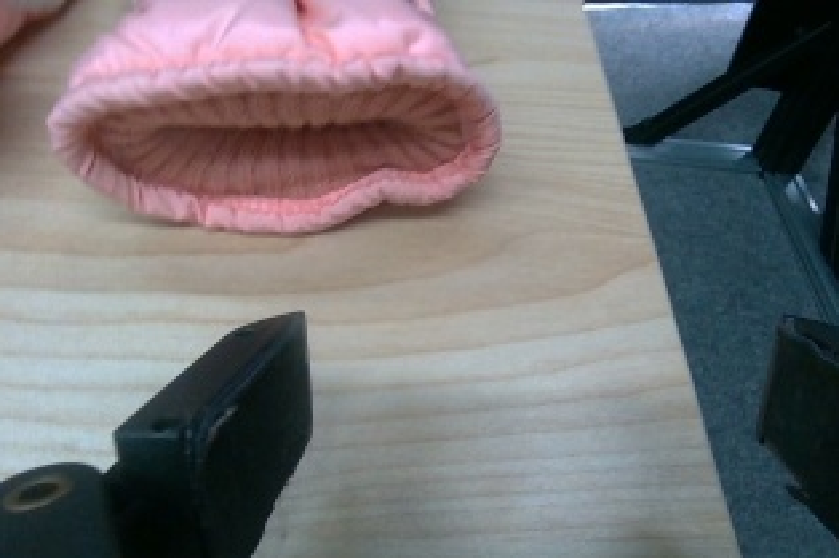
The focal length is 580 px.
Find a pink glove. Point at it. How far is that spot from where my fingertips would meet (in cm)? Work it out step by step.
Where the fingertips would meet: pixel (523, 353), depth ≈ 11.2 cm
Pink glove: pixel (255, 113), depth ≈ 13.0 cm
Ahead = object depth − fingertip depth = 13.0 − 11.2 = 1.8 cm
Right of the fingertips ≈ -5.9 cm
Down from the fingertips ≈ -5.3 cm
Straight-line distance = √(ahead² + right² + down²) = √(1.8² + (-5.9)² + (-5.3)²) = 8.1 cm
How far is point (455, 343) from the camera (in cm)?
14.0
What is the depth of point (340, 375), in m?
0.131
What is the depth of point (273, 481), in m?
0.082
